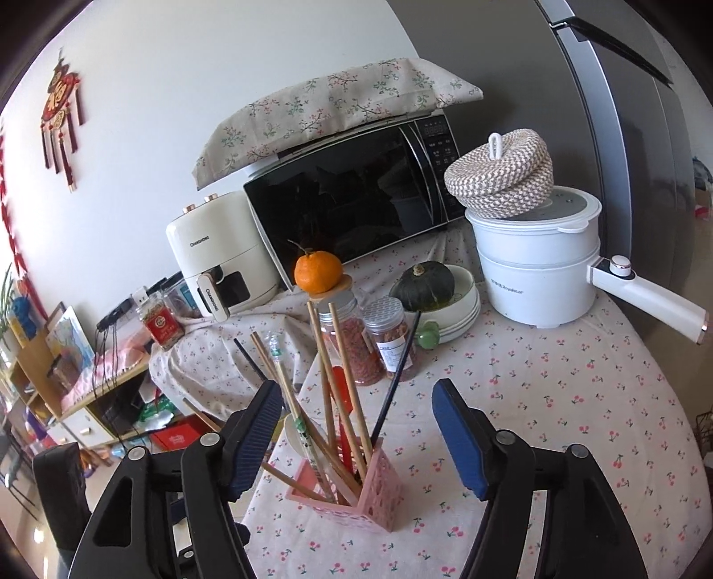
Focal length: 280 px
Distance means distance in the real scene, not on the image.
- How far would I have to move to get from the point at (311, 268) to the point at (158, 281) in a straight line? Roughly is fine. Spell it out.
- Sixty-six centimetres.
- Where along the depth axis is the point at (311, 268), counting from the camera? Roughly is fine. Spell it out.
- Forty-four centimetres.
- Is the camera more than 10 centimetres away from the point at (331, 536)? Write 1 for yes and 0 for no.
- 1
